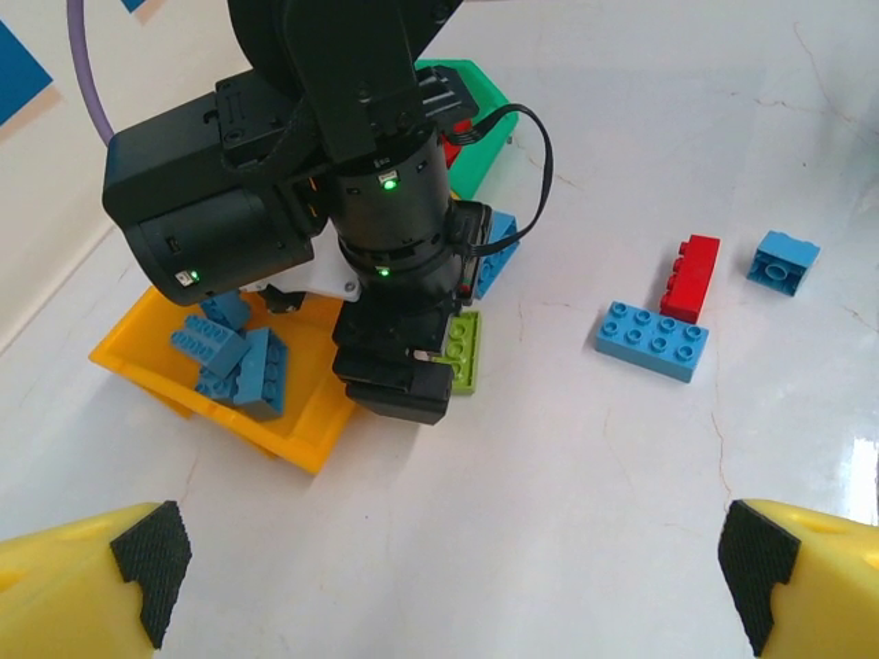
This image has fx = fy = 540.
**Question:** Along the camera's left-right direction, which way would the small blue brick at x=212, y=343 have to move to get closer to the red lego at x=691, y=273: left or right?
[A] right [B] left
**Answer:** A

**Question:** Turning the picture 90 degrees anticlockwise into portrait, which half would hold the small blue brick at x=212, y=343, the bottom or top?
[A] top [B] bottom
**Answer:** B

